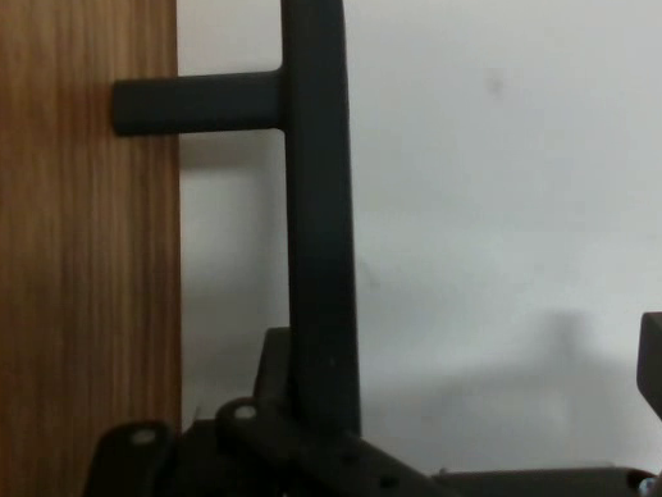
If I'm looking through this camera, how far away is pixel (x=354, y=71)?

245mm

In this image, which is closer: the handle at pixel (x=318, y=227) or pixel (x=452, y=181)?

the handle at pixel (x=318, y=227)

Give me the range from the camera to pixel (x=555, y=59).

236mm

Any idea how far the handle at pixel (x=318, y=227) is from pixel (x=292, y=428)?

47mm

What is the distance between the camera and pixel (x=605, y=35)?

235mm

